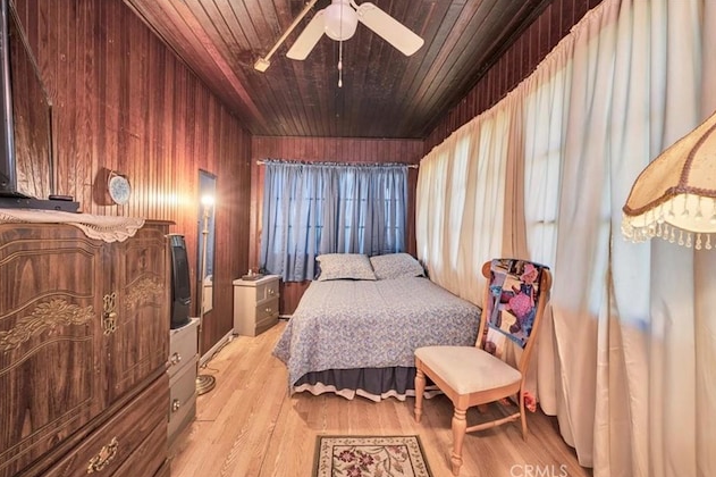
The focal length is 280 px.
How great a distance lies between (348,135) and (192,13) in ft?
7.99

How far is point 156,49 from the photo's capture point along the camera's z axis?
205cm

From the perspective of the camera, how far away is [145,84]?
1.95 metres

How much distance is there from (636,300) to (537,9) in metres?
1.77

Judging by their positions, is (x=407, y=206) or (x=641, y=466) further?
(x=407, y=206)

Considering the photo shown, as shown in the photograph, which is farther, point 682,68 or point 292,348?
point 292,348

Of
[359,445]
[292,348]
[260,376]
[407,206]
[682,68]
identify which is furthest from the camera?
[407,206]

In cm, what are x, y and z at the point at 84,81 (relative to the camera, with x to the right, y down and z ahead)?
(-142, -82, 148)

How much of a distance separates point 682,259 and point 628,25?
1008mm

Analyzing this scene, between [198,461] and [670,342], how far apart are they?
2.28 m

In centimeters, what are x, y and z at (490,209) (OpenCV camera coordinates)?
(105, -23, 224)

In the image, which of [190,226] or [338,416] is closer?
[338,416]

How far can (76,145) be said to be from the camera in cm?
145

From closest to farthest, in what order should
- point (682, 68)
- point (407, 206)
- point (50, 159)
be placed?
point (682, 68)
point (50, 159)
point (407, 206)

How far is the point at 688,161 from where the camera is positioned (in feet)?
2.18

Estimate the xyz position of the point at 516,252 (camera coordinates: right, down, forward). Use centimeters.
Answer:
(109, 10, 194)

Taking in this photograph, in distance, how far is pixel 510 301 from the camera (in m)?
1.82

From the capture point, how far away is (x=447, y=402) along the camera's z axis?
2.15m

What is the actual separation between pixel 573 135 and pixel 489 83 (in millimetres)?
1235

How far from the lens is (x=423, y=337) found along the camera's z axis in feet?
6.91

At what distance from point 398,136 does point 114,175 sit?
340cm

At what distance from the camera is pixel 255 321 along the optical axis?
11.4 ft

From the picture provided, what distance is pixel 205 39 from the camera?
82.4 inches
